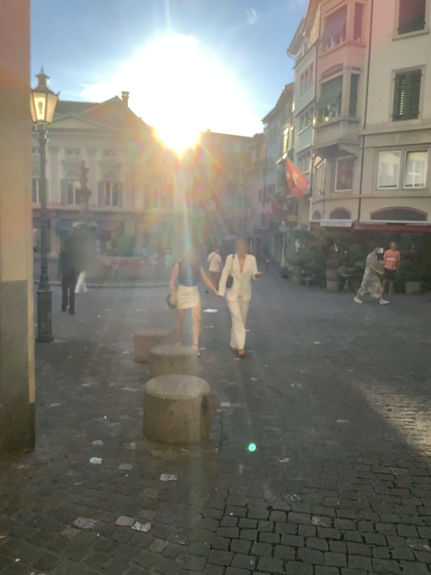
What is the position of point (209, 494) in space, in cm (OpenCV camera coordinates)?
(-3, 119, 270)

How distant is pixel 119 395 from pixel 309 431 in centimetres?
174

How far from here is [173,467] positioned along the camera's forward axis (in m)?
3.00

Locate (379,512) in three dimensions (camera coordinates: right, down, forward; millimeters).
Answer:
(875, 1226, 2562)

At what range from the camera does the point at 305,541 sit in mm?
2289

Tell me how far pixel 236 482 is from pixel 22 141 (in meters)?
2.40

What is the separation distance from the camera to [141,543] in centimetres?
221

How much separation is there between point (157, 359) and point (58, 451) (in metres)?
1.80

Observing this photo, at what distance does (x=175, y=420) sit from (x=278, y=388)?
176 centimetres

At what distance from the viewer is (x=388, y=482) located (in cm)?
288

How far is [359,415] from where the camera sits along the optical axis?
4066mm

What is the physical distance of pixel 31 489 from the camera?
262 cm

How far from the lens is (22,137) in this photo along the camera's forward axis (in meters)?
2.89

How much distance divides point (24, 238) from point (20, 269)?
0.20m

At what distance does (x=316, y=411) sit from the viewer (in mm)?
4176

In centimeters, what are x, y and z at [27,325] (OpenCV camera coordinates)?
(-116, 28, 298)

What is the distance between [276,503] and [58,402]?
7.24 feet

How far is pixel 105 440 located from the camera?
3.33m
